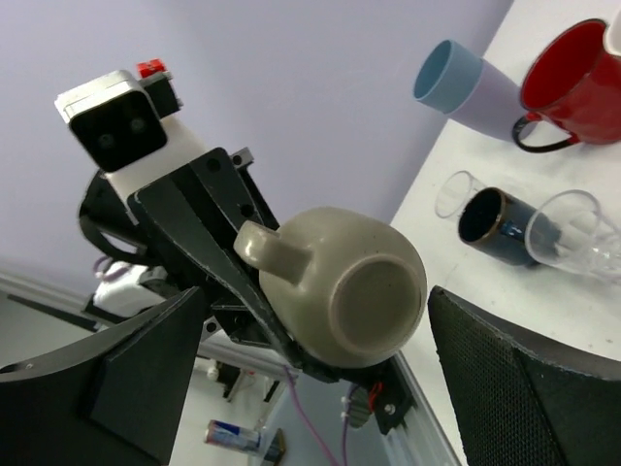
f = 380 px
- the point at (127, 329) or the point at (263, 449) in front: the point at (127, 329)
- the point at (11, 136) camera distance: 658 mm
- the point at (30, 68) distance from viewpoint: 627 mm
